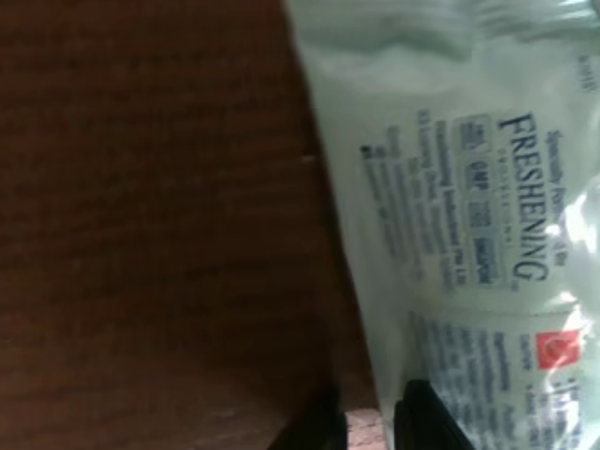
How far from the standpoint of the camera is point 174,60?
8.1 cm

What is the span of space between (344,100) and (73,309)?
0.158 ft

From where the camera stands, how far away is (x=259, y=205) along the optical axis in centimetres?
8.8

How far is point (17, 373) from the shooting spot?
8.7 cm

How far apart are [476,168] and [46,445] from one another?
0.244 ft

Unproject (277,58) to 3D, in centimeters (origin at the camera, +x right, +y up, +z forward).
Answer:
(-0.3, 2.4, 8.3)

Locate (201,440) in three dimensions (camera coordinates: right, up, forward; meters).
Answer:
(-0.015, -0.034, 0.096)

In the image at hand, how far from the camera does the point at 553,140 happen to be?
0.079 meters

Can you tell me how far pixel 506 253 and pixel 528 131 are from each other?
0.018 m

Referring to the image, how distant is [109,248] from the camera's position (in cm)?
8.5

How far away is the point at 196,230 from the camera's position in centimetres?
8.7

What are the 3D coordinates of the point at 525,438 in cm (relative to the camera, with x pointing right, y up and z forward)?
(3.5, -3.3, 8.9)

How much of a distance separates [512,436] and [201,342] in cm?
5.0

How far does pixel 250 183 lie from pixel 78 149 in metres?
0.023

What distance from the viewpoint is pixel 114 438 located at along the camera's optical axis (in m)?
0.093

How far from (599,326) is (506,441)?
0.91 inches

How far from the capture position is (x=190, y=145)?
3.30 inches

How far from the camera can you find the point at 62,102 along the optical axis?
0.260 feet
